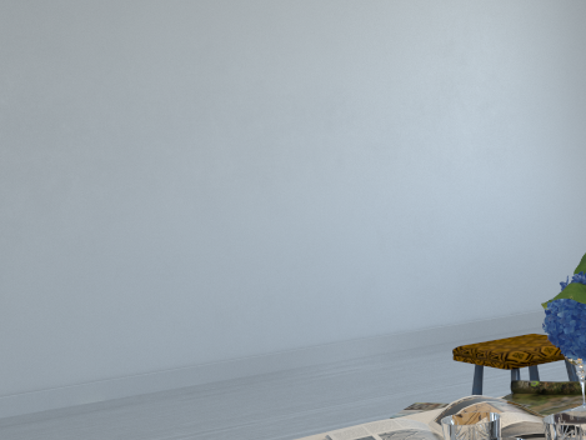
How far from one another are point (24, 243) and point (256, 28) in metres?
2.20

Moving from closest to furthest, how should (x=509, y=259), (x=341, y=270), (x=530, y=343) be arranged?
(x=530, y=343)
(x=341, y=270)
(x=509, y=259)

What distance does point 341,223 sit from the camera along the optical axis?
8203 millimetres

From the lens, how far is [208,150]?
7.82 meters

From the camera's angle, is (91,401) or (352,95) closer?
(91,401)

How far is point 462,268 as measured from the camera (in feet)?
28.2

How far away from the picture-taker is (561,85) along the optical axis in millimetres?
8999

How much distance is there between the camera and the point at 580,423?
167 cm

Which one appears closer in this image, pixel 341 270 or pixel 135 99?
pixel 135 99

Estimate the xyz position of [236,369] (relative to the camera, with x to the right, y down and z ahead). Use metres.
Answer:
(-0.38, 1.04, 7.84)

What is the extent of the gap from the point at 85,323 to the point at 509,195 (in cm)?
346

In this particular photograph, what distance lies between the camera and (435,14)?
8.55 meters

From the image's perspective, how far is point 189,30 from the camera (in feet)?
25.5

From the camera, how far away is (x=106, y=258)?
7.53m

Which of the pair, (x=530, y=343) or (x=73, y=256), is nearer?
(x=530, y=343)

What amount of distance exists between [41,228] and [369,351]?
2.52 m

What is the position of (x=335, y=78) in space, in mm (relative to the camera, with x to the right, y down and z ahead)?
(317, -1052, 8200)

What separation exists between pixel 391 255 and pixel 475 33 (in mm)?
1919

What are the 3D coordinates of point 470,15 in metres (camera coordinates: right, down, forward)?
(1.41, -1.62, 8.67)

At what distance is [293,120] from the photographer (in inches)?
317

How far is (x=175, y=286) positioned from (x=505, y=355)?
3.95 metres

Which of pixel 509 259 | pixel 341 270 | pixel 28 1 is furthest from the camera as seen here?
pixel 509 259

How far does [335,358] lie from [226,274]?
3.40 ft
